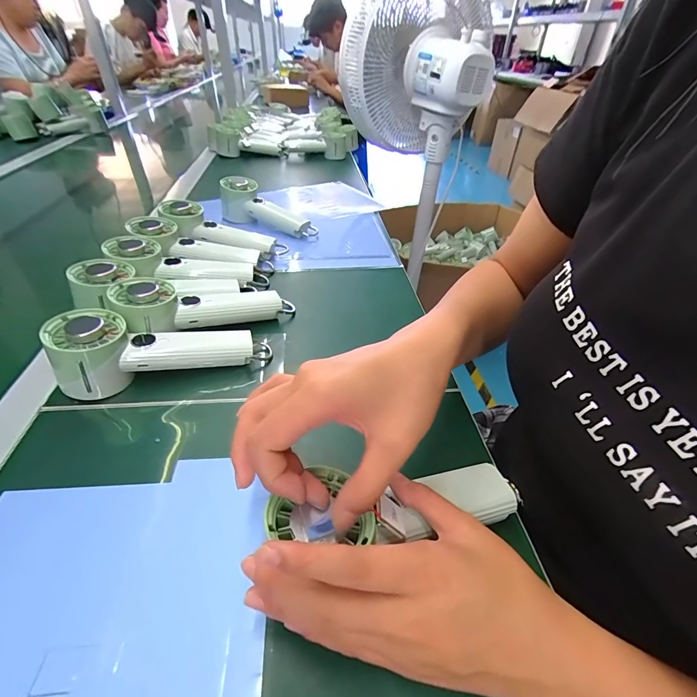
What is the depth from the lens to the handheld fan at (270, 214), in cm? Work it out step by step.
Edges: (222, 208), (317, 229)
Physical span across the view ≈ 17.4 cm
Apparent span = √((317 − 222)² + (229 − 208)²) = 97 px
Focal length ≈ 370 px
Distance = focal length × physical span ÷ apparent span = 370 × 17.4 ÷ 97 = 66.4 cm
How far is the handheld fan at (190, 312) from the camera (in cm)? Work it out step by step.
Edges: (107, 305), (294, 305)
Physical span across the view ≈ 21.4 cm
Apparent span = 294 − 107 = 187 px
Distance = focal length × physical span ÷ apparent span = 370 × 21.4 ÷ 187 = 42.3 cm
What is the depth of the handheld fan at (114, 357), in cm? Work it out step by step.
Edges: (58, 387), (267, 343)
Physical span across the view ≈ 21.1 cm
Apparent span = √((267 − 58)² + (387 − 343)²) = 214 px
Distance = focal length × physical span ÷ apparent span = 370 × 21.1 ÷ 214 = 36.5 cm
